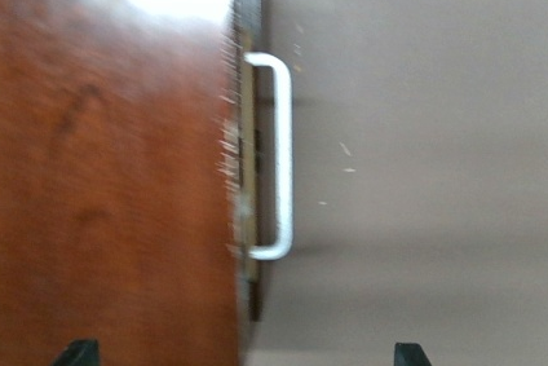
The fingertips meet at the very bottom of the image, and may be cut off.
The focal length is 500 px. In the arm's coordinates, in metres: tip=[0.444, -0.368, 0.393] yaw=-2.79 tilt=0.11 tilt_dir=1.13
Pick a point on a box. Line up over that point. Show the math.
Box: pixel (56, 146)
Where the gripper would land: (298, 160)
Gap right in the image ≈ -0.166 m
Gap up in the image ≈ 0.045 m
Image right, in the arm's axes = (cos(yaw), sin(yaw)) = (cos(-2.79), sin(-2.79)) = (-0.939, -0.344)
Image up, in the arm's axes = (-sin(yaw), cos(yaw)) = (0.344, -0.939)
Move = gap right × image right + gap up × image up = -0.166 × (-0.939, -0.344) + 0.045 × (0.344, -0.939) = (0.171, 0.015) m
New position = tip + move = (0.444, -0.368) + (0.171, 0.015) = (0.615, -0.353) m
Length of the move = √(0.171² + 0.015²) = 0.172 m
Lined up already (within 0.02 m)? 0.172 ≥ 0.02, so no
